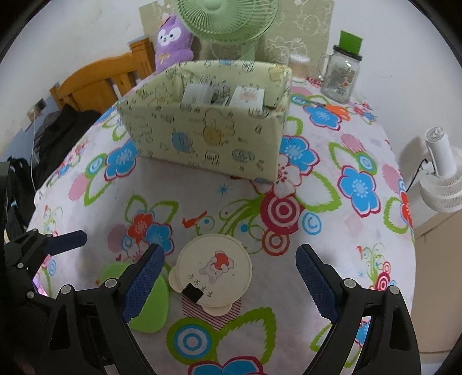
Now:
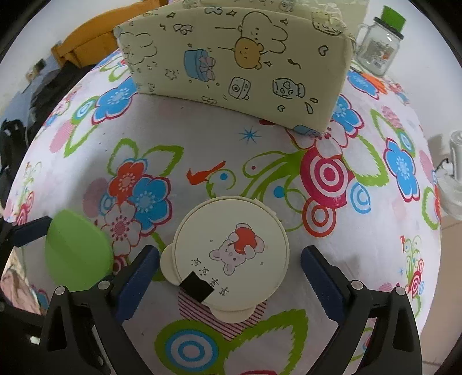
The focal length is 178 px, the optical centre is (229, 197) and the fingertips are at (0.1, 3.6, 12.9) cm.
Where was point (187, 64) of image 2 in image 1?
[174, 141]
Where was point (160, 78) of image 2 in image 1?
[156, 148]
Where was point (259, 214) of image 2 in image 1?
[229, 244]
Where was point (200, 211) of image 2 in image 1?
[192, 244]
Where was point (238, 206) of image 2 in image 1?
[216, 240]
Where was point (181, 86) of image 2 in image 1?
[172, 155]
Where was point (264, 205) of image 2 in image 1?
[233, 238]
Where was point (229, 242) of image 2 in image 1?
[211, 263]
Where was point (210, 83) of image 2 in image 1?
[191, 154]
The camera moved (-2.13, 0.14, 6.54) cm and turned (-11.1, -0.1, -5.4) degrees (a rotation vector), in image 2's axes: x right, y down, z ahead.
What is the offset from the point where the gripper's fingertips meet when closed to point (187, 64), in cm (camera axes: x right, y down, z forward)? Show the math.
Same point in image 1: (174, 141)
Lens distortion: too large to triangulate
Depth ~ 11.0 cm
Right of the camera ~ -3.4 cm
Down from the camera ~ -10.7 cm
Offset = (right, down, depth) - fingertips = (-3.4, -10.7, 11.0) - (0.1, 3.6, 12.9) = (-3.5, -14.3, -1.9) cm
Would the fingertips close on that exact spot? no
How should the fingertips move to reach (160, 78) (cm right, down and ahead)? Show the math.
Same point in image 1: (156, 148)
Lens distortion: too large to triangulate
Depth ~ 13.3 cm
Right of the camera ~ -6.7 cm
Down from the camera ~ -11.5 cm
Offset = (right, down, depth) - fingertips = (-6.7, -11.5, 13.3) - (0.1, 3.6, 12.9) = (-6.8, -15.1, 0.4) cm
Would the fingertips close on that exact spot? no
